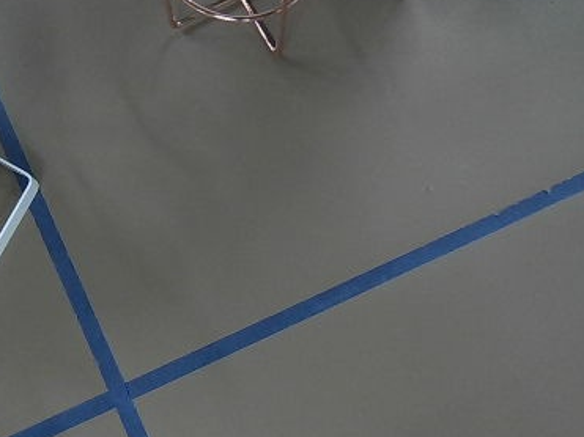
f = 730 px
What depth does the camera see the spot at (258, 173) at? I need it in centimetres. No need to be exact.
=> 43cm, roughly.
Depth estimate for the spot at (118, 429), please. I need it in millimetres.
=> Around 393mm.
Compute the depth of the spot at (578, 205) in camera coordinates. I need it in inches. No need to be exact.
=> Estimated at 17in.
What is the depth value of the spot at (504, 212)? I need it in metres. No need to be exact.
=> I'd estimate 0.43m.
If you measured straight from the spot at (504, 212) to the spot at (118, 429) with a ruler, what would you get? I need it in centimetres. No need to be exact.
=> Roughly 25cm.
